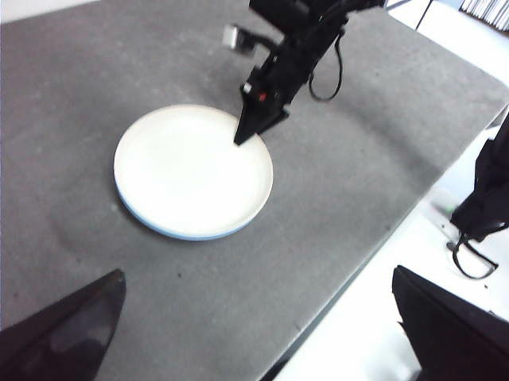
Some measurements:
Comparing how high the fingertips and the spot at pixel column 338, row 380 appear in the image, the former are higher.
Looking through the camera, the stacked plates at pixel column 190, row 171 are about 20.5 inches away.
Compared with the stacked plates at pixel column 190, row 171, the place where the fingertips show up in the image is lower.
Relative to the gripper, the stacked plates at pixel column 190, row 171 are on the left.
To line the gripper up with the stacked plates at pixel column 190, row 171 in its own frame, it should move 4.0 inches to the left and 3.3 inches down.
